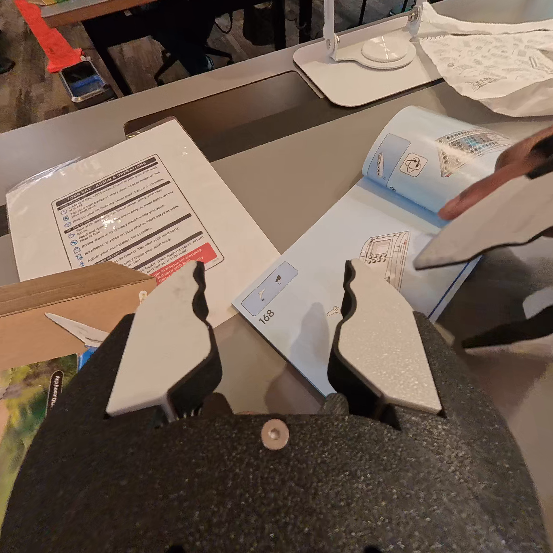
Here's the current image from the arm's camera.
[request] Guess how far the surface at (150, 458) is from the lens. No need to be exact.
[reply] 5 centimeters
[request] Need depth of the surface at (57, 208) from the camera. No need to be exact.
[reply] 26 centimeters
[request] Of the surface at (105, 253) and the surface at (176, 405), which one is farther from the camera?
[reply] the surface at (105, 253)
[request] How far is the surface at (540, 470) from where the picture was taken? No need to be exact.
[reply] 14 centimeters
